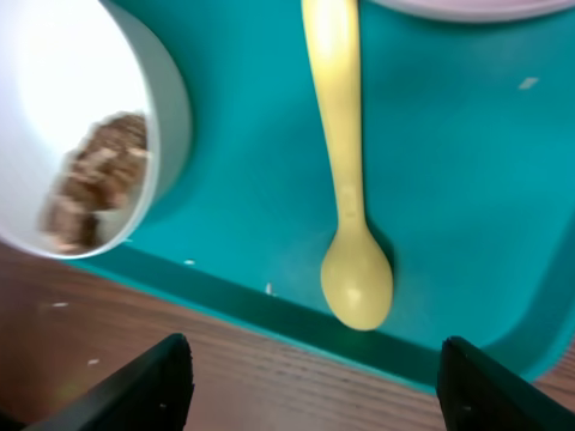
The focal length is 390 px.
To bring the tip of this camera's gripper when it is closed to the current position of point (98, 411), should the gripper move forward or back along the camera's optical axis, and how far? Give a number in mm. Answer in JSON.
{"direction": "back", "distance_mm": 33}

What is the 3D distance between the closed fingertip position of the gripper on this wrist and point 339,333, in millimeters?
105

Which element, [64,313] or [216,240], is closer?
[216,240]

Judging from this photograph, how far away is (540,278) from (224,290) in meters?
0.153

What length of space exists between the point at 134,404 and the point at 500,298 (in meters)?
0.161

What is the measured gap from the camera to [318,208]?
0.186 m

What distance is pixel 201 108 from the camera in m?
0.189

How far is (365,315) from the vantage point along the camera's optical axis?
0.183m

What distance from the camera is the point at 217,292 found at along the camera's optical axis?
0.691 ft

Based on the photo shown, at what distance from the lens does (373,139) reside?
16.8 centimetres

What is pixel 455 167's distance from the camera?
0.161 metres

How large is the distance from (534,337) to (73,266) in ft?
0.844

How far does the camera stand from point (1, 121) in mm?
195

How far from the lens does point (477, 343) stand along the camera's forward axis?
0.181 m

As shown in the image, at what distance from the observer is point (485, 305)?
6.86 inches

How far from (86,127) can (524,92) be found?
0.667 ft

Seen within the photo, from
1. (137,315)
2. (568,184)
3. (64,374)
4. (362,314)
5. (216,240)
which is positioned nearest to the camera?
(568,184)

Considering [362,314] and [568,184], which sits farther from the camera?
[362,314]

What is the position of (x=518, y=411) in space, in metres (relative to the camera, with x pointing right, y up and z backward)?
(0.036, -0.031, -0.058)

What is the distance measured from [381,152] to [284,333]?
10.0 centimetres

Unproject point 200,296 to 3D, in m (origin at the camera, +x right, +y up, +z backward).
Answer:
(-0.046, -0.043, -0.210)

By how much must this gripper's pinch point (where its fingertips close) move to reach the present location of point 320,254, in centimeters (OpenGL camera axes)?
(1.0, 1.5, -9.8)

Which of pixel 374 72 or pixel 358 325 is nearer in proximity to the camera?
pixel 374 72

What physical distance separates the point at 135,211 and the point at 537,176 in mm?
164

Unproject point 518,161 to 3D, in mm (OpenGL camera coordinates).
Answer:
(95, 22, -152)

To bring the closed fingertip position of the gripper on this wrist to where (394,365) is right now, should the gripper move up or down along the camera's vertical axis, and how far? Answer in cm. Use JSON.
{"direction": "down", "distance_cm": 3.8}

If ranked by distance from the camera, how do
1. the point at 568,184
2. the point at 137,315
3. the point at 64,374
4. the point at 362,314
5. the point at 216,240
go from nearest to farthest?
the point at 568,184 < the point at 362,314 < the point at 216,240 < the point at 137,315 < the point at 64,374
